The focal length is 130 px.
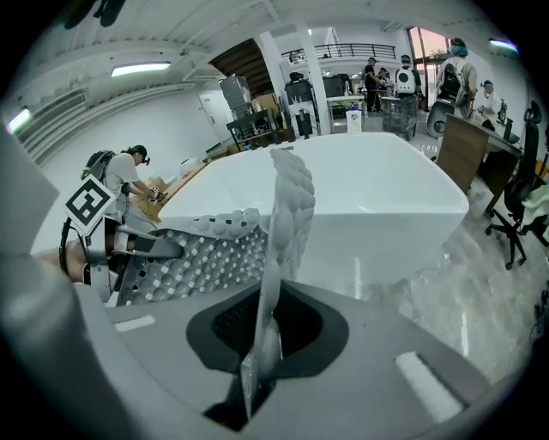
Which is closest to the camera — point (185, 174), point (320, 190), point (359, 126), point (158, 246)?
point (158, 246)

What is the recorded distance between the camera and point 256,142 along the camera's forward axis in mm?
2714

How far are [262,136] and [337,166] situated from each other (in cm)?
241.6

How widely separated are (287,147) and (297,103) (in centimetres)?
182.8

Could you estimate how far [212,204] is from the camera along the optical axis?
1039mm

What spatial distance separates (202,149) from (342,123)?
383.8 cm

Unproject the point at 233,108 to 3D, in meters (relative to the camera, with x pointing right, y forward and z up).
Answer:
(-0.951, 2.505, 2.603)

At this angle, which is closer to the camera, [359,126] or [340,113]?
[359,126]

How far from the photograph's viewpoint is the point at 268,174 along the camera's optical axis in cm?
93.9

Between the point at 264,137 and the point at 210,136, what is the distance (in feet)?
7.658

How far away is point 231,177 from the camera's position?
106.8 centimetres

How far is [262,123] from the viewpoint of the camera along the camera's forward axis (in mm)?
2641

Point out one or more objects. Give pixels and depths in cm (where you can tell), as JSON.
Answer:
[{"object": "thin upright sheet", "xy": [279, 250]}, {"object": "tub", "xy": [361, 198], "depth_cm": 81.1}]

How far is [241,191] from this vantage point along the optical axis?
3.686 ft

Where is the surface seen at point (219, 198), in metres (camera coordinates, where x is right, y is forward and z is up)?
(-0.483, 1.099, 0.160)

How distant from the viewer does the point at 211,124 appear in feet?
11.766

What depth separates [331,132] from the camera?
7.277 ft

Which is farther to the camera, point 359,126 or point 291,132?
point 291,132
